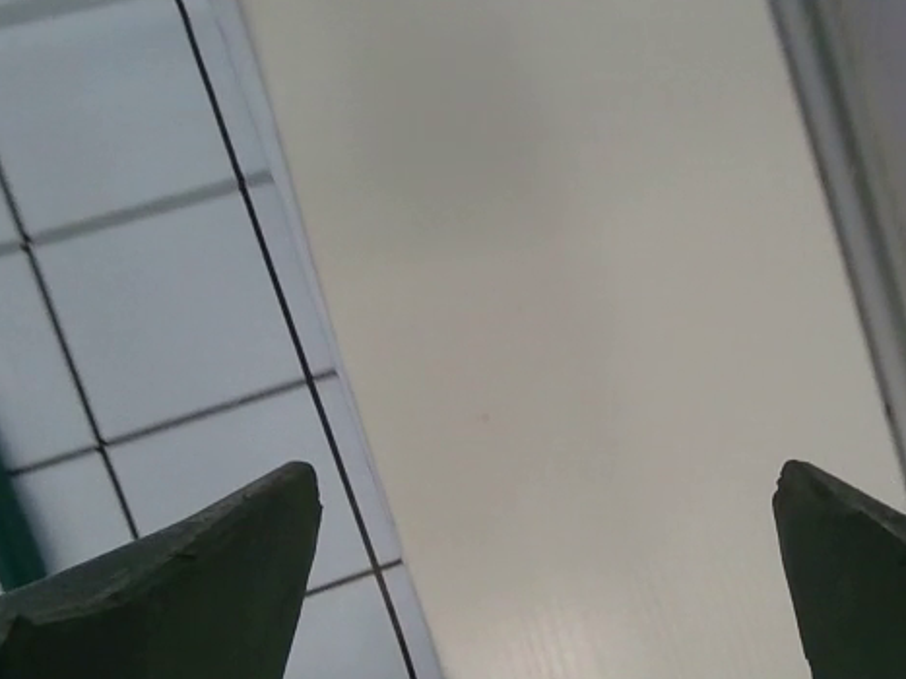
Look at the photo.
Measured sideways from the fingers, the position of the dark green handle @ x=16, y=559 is 20 cm to the left.
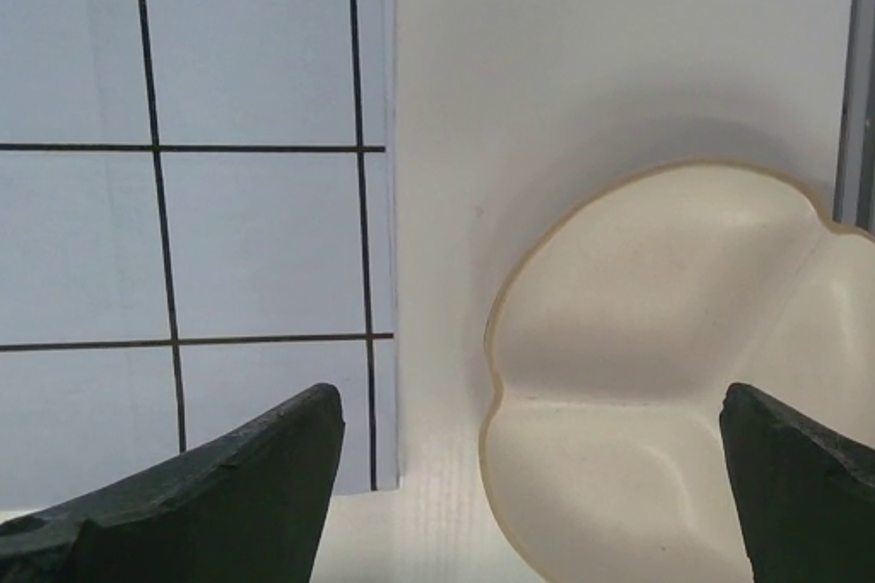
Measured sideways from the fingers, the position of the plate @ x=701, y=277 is 8 cm to the right.
